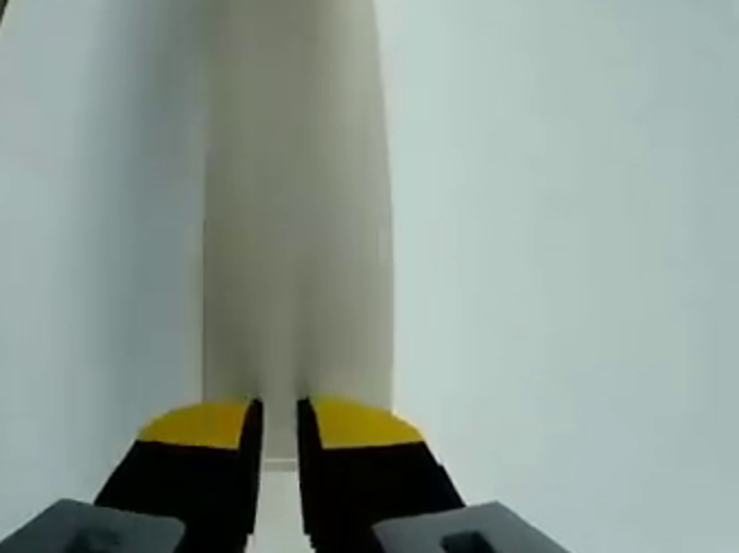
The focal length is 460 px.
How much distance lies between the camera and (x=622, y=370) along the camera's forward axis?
0.595 ft

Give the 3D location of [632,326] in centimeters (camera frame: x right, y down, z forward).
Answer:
(11.9, 2.7, 18.3)

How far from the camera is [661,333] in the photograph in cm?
18.6

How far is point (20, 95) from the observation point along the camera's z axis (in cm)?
14.2

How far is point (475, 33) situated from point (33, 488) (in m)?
0.27

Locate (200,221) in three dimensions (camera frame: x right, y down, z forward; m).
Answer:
(-0.060, -0.019, 0.154)

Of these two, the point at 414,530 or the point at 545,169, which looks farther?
the point at 545,169

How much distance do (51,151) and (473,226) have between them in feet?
0.55

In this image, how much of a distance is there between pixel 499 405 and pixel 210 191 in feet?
0.43

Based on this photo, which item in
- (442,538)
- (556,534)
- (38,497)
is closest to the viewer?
(442,538)

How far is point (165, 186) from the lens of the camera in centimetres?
15.2

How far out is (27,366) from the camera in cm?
14.0

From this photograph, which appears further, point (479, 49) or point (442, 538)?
point (479, 49)

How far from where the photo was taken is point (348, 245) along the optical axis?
147mm

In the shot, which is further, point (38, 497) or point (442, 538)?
point (38, 497)

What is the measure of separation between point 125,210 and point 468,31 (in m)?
0.16

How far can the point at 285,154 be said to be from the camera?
14.0 cm

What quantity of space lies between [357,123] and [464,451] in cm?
12.8

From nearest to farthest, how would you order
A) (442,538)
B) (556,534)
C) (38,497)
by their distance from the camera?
(442,538), (38,497), (556,534)

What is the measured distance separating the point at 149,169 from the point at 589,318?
7.26 inches

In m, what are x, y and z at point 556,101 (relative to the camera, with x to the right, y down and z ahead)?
(0.085, -0.072, 0.181)

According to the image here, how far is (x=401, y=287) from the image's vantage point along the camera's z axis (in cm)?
16.6

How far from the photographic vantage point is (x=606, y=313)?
181mm
